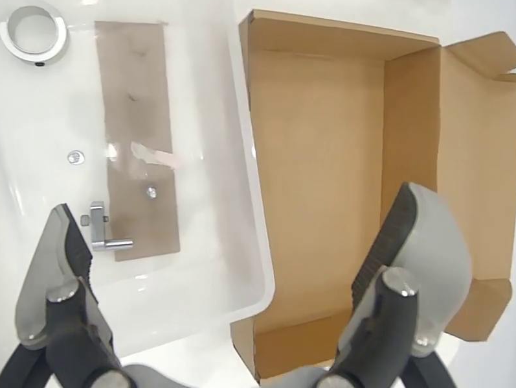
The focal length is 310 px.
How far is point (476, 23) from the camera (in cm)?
142.6
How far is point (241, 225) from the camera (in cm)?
25.9
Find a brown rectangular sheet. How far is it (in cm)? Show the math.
Pixel: (139, 117)
Endpoints: (130, 23), (145, 257)
Apparent span = sqrt((145 - 130)^2 + (257 - 23)^2) = 234 px
Physical span: about 21.4 cm
Depth = focal length * physical span / apparent span = 310 * 21.4 / 234 = 28.4 cm
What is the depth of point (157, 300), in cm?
30.4
